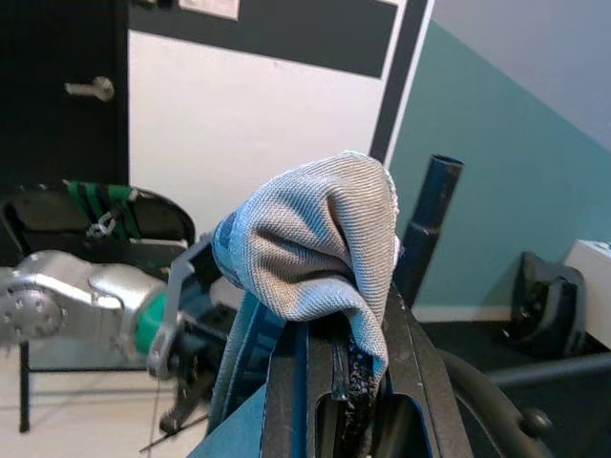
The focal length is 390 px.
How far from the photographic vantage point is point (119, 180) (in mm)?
1143

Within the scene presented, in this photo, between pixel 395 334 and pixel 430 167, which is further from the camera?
pixel 430 167

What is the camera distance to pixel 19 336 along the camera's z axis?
1.021 feet

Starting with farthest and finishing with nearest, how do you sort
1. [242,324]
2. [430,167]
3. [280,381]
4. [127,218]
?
[127,218] > [430,167] > [242,324] > [280,381]

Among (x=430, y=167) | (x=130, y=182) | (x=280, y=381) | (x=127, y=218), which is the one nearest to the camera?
(x=280, y=381)

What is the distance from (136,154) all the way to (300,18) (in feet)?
1.942

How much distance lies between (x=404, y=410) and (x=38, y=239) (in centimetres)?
98.3

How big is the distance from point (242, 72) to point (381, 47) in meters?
0.407

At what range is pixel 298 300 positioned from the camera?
0.075 metres

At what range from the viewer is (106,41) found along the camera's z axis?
3.376 ft

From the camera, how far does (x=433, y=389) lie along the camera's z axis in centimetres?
6.9

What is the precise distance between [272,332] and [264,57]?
43.23 inches

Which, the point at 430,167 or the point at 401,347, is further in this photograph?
the point at 430,167

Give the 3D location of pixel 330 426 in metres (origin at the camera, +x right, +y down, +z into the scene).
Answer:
(0.004, 0.034, 0.067)

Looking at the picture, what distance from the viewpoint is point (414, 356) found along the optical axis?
75 millimetres

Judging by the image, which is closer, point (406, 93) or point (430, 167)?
point (430, 167)

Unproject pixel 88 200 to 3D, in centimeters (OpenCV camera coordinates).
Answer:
(-46.0, -5.4, 82.3)

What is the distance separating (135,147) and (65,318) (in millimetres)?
900

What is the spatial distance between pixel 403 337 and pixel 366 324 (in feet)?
0.041

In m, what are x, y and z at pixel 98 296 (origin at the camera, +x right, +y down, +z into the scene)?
(-0.159, 0.054, 0.300)

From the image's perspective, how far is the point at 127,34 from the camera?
98.6 centimetres

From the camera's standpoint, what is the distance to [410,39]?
1134 millimetres

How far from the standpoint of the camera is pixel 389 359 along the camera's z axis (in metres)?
0.074
